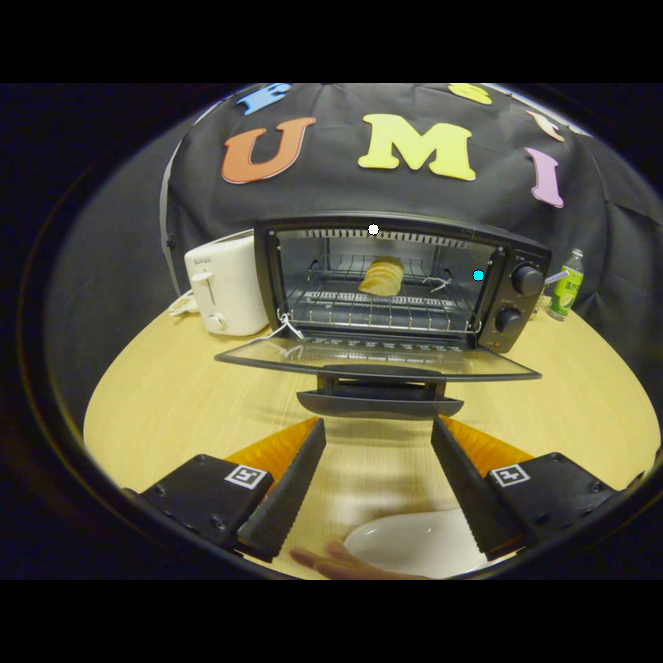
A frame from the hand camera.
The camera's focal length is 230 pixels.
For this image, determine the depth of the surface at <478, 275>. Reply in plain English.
Maybe 21.2 centimeters.
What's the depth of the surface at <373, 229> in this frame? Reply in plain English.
It's about 18.8 centimeters away.
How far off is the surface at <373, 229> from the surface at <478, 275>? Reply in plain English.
Estimated: 13.6 centimeters.
